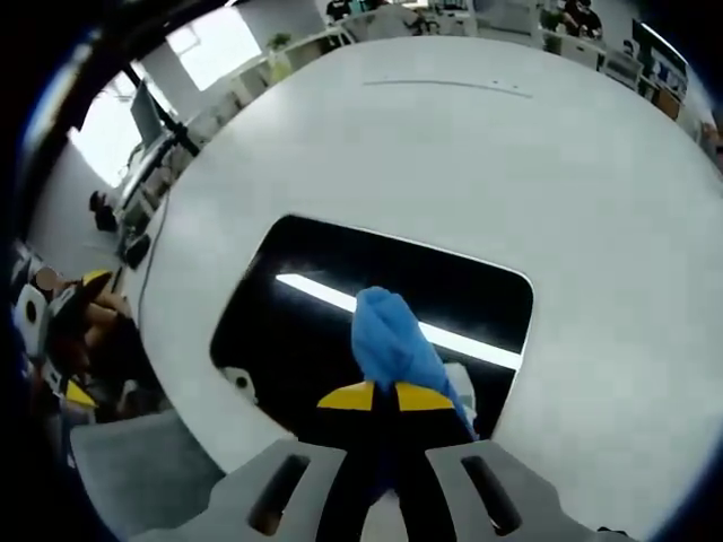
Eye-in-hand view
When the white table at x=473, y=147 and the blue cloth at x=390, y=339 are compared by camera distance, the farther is the white table.
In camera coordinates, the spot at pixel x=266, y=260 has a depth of two hundred one millimetres.
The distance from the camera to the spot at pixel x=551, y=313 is one hundred twenty-five millimetres.
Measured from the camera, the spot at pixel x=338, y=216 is two hundred four millimetres away.
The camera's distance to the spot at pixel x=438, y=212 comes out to one hundred eighty millimetres.
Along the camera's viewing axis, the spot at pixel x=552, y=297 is one hundred twenty-nine millimetres out.
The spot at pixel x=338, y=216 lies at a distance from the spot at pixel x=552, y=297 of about one hundred eighty-four millimetres.
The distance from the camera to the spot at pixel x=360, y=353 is one hundred seventeen millimetres.
